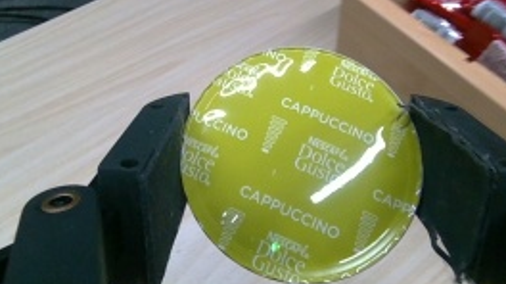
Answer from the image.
- Any yellow-green Cappuccino capsule in view?
- Yep
